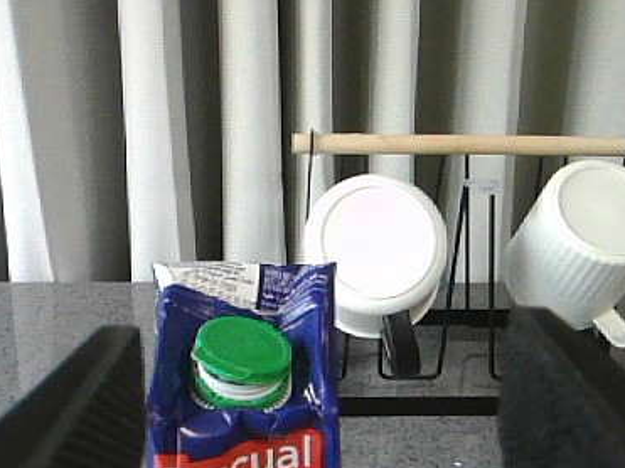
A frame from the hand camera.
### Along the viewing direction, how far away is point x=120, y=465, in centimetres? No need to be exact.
11 cm

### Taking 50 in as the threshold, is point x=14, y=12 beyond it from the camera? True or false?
false

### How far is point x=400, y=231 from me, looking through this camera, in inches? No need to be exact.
19 in

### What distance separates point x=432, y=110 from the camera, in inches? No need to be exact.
28 in

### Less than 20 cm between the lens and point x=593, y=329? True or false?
false

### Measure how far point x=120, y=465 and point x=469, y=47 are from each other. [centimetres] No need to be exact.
60 cm

